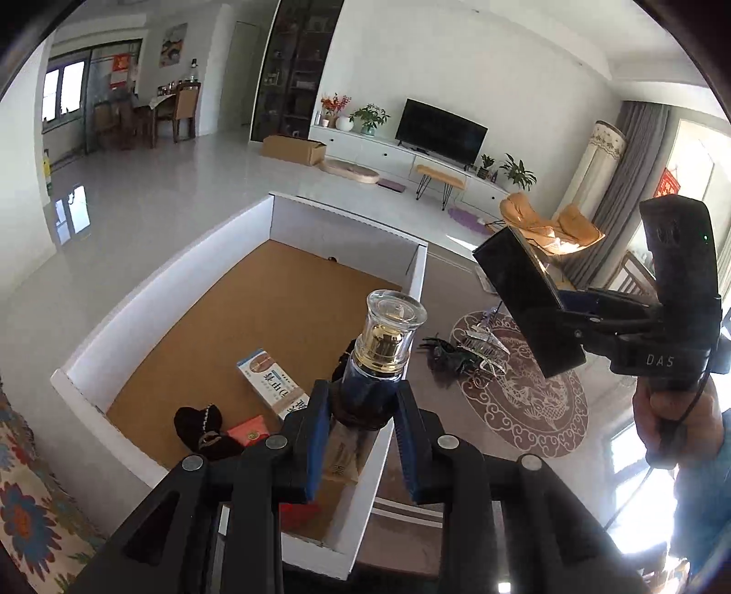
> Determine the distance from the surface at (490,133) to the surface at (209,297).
Just about 308.3 cm.
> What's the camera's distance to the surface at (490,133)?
The surface at (490,133) sits about 222.9 cm away.
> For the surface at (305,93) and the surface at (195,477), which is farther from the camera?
I'd go with the surface at (305,93).
